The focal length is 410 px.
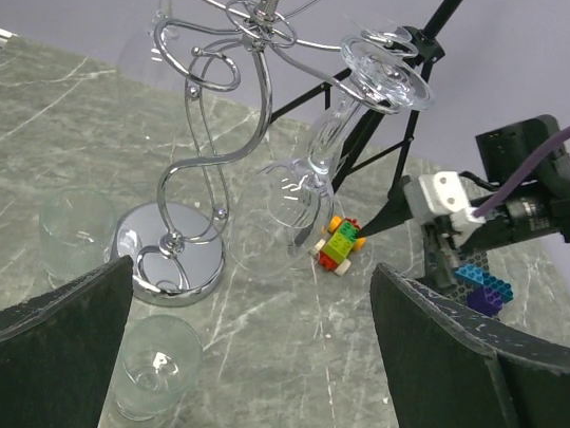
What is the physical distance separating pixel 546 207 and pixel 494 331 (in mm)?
393

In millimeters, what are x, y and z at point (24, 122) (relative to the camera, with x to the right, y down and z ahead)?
(-361, -128, 555)

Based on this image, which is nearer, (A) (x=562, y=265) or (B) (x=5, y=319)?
(B) (x=5, y=319)

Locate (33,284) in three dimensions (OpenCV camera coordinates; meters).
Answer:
(-0.272, 0.076, 0.431)

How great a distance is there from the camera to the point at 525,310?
30.13 inches

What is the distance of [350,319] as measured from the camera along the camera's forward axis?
1.914ft

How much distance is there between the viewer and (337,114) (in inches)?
11.59

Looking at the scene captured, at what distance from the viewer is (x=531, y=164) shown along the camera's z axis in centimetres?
38.2

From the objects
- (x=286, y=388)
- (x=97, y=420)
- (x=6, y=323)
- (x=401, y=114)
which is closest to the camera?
(x=6, y=323)

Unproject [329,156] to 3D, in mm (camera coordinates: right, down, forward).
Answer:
(33, -43, 313)

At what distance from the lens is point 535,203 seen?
0.417 meters

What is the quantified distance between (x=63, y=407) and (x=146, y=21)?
0.696 m

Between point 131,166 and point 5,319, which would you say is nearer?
point 5,319

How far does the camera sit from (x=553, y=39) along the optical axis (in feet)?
2.470

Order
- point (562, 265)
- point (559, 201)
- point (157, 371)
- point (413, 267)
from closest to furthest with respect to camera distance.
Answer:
point (559, 201) → point (157, 371) → point (413, 267) → point (562, 265)

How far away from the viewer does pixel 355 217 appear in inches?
28.50

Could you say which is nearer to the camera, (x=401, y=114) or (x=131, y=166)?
(x=131, y=166)

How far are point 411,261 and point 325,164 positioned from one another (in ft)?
1.489

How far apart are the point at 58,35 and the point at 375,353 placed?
0.705 m

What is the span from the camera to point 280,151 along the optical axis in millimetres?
750

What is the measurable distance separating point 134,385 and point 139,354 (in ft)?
0.100

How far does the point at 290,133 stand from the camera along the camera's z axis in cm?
79.5

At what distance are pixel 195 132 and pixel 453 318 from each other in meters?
0.640
